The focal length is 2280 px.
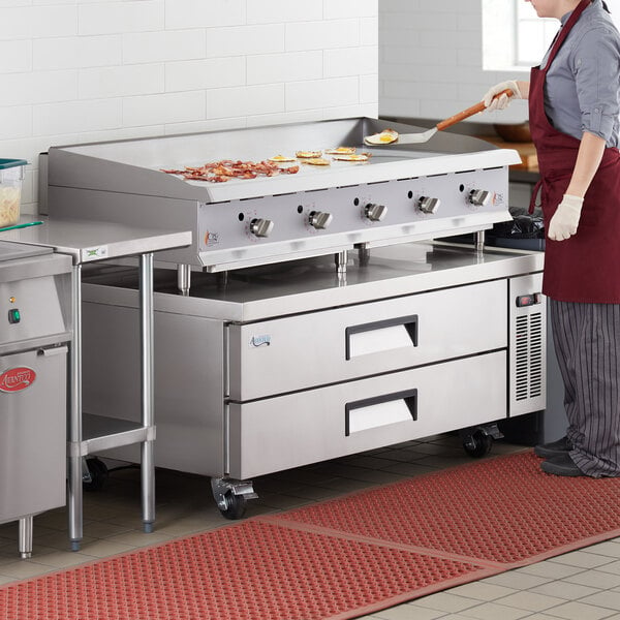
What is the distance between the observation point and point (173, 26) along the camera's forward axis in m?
8.10

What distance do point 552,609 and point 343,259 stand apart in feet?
6.47

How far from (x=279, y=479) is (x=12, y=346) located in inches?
74.7

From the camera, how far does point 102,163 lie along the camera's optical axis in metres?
7.17

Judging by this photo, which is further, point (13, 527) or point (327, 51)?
point (327, 51)

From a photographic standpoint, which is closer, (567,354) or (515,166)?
(567,354)

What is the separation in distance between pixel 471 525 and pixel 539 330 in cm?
146

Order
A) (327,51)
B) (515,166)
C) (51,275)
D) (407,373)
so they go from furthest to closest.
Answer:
(515,166) → (327,51) → (407,373) → (51,275)

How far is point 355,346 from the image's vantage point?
23.9 ft

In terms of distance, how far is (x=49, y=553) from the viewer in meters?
6.52

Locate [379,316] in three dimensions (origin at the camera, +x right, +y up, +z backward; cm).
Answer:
(23, -2, -734)

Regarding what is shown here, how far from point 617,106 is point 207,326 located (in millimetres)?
1539

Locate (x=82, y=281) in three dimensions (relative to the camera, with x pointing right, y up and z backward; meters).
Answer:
(-0.74, 0.09, -7.36)

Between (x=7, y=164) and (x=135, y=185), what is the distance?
0.42 m

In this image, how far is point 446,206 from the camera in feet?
25.7

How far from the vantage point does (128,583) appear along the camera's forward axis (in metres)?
6.08

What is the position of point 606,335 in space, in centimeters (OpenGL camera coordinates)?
(99, -8, -760)

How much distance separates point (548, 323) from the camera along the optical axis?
8.27 meters

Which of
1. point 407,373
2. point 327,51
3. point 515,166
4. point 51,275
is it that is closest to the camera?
point 51,275

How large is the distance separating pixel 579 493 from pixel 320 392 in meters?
0.92

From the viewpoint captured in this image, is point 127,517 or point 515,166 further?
point 515,166

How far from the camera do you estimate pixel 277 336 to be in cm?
692

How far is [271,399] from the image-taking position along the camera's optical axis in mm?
6919
